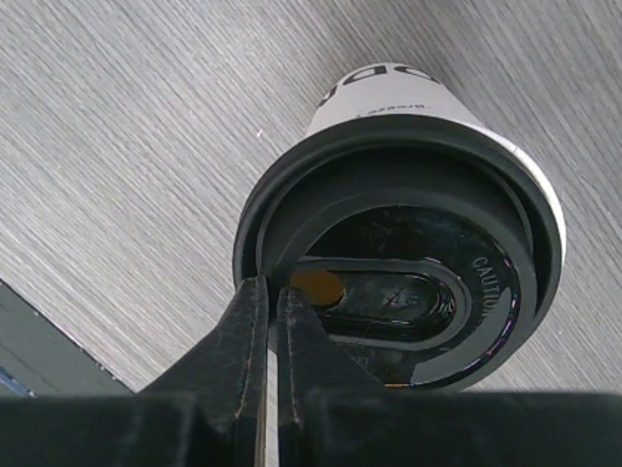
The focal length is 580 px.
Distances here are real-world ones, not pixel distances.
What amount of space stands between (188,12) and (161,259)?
0.422 feet

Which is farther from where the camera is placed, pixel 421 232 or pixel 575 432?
pixel 421 232

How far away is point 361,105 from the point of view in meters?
0.166

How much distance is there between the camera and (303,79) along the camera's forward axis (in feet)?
0.823

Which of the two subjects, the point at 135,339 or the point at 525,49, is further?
the point at 135,339

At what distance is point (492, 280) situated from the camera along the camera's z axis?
0.463 feet

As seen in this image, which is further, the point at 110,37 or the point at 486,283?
the point at 110,37

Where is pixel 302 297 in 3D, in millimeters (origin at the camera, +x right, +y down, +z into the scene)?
(-2, 14, 129)

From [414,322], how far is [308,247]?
3.7 centimetres

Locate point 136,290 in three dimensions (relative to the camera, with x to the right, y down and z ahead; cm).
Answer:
(-9.7, 3.2, 31.7)

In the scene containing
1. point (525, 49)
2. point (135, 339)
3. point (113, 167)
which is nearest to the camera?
point (525, 49)

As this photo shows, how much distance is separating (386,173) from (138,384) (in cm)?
27.7

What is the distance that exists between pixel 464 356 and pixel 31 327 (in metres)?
0.275

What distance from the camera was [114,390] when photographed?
35.9 cm

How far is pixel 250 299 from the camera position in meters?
0.126

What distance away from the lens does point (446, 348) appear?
0.497 ft

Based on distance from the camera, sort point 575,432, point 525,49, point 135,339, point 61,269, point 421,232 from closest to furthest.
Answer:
point 575,432 → point 421,232 → point 525,49 → point 61,269 → point 135,339

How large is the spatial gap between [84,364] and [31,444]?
0.346m

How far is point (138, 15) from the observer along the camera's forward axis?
240 mm

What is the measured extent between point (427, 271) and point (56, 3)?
19.9 centimetres

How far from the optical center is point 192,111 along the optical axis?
0.261m

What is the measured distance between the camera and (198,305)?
1.049 feet

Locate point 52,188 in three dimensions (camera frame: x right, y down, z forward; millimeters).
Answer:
(-131, -23, 286)
